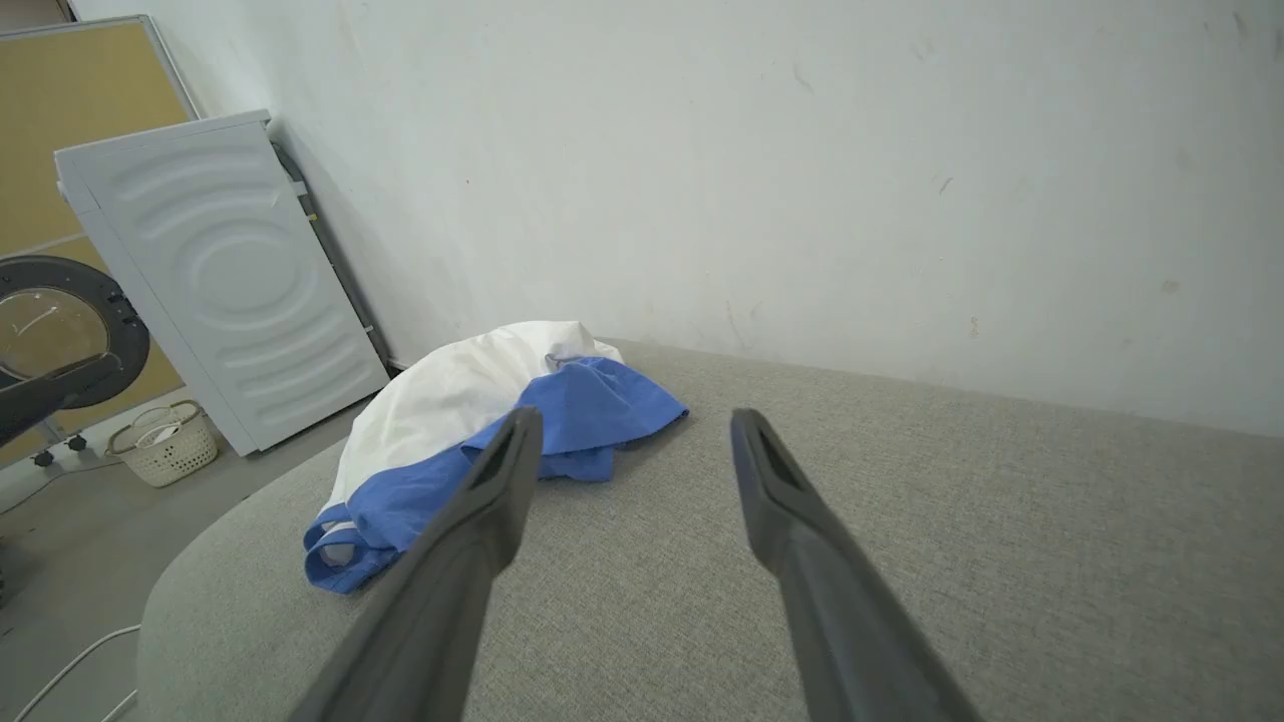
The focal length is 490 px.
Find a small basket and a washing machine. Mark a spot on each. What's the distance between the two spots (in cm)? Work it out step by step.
Small basket: pixel (166, 440), depth ≈ 133.1 cm
Washing machine: pixel (222, 271), depth ≈ 123.1 cm
Difference across the image ≈ 52.0 cm
Depth difference = 133.1 - 123.1 = 10.0 cm
Total distance = √(difference across the image² + depth difference²) = √(52.0² + 10.0²) = 53.0 cm
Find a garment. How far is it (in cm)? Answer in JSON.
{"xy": [452, 401], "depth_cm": 37.2}
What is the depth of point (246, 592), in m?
0.318
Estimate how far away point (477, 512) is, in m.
0.077
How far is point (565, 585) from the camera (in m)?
0.254
